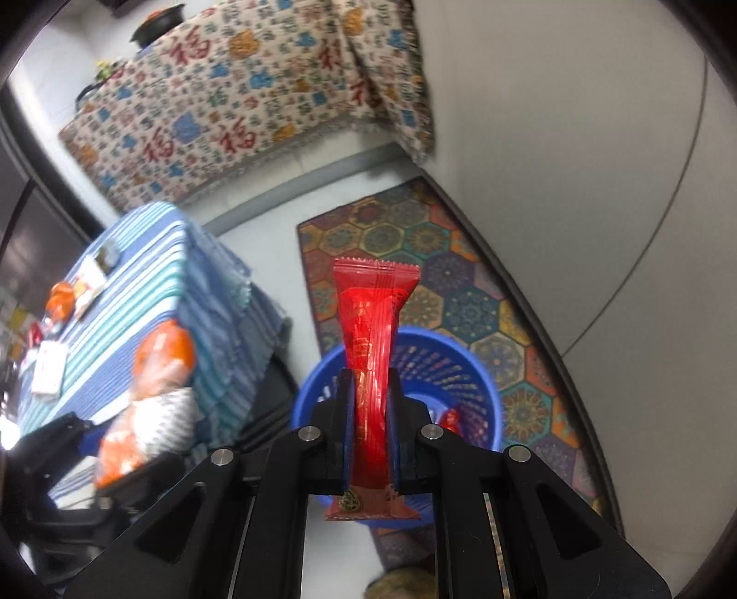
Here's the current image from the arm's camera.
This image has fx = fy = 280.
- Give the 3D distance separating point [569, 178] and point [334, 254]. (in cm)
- 65.5 centimeters or so.
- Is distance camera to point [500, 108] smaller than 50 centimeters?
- yes
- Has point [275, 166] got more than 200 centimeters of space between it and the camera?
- no
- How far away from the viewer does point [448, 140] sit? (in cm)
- I'd estimate 52.2 centimeters.
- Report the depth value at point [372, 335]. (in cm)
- 11.5 centimeters or so.
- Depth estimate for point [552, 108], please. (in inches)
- Somewhere near 8.5 inches.
